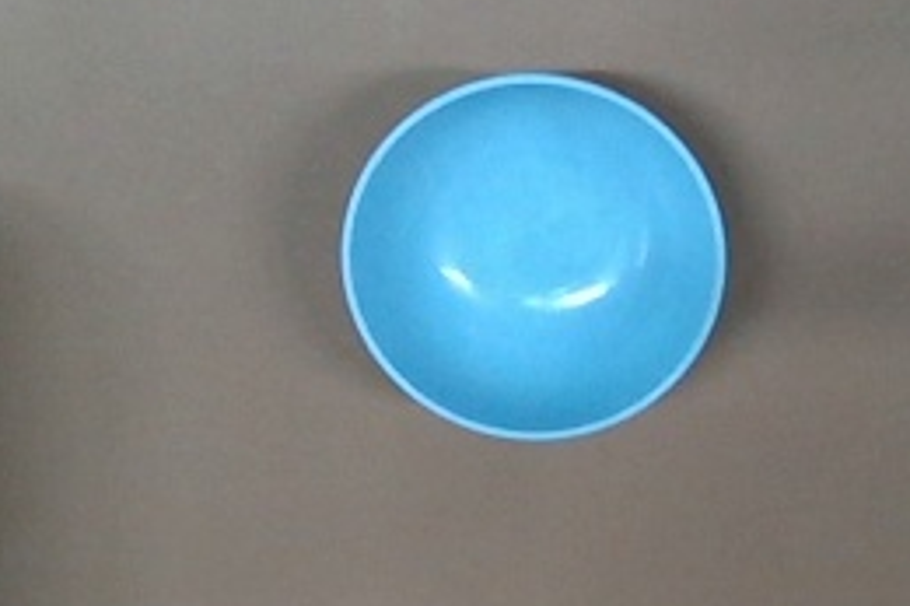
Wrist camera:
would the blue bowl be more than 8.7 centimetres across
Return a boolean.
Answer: True
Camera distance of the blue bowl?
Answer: 52.2 centimetres.
